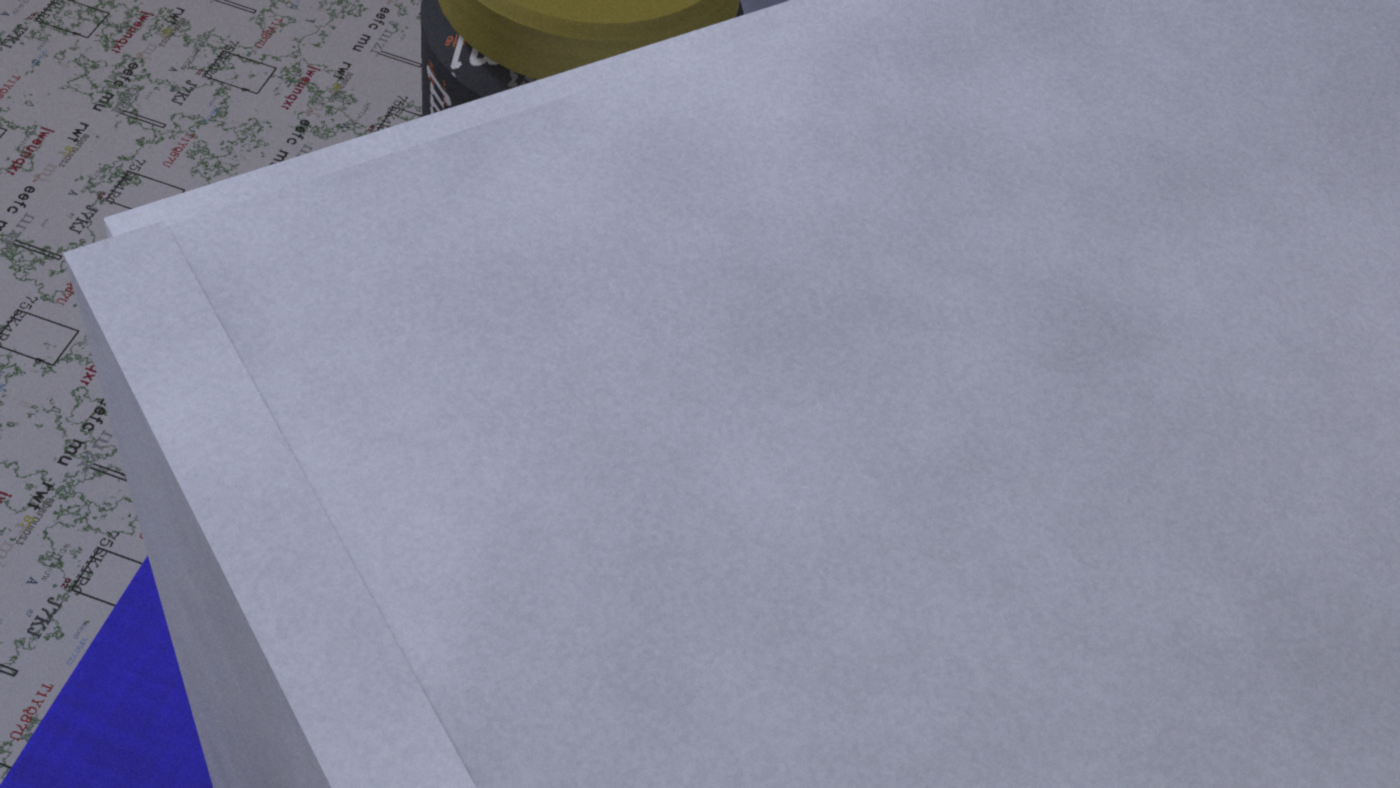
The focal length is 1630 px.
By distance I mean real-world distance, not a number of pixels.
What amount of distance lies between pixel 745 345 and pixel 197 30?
1.572 m

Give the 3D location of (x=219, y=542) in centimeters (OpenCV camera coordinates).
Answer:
(-4.7, 1.4, 15.8)

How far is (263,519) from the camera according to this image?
0.160m

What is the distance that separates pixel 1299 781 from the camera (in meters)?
0.158

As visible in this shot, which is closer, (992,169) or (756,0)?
(992,169)

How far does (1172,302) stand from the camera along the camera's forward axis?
19.4cm

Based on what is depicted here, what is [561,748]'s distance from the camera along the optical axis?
0.493 ft

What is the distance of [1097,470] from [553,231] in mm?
67

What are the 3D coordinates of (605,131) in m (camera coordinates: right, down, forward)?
(-0.012, -0.032, 0.199)

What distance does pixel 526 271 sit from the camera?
184mm

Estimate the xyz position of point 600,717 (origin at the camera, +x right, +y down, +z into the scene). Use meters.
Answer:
(-0.009, 0.030, 0.153)

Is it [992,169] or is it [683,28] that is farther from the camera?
[683,28]

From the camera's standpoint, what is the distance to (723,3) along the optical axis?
0.284m

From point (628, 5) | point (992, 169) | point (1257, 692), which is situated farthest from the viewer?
point (628, 5)

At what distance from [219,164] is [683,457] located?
144.2cm

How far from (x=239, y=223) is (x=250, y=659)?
50 millimetres

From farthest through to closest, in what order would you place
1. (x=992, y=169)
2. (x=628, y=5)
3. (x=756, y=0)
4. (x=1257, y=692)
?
(x=756, y=0) > (x=628, y=5) > (x=992, y=169) > (x=1257, y=692)

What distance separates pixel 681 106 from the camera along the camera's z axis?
20.3cm

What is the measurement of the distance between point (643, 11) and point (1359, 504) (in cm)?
14.9

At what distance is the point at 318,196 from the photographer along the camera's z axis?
187mm

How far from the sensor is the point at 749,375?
0.588ft

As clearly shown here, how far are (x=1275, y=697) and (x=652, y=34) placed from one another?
6.27 inches
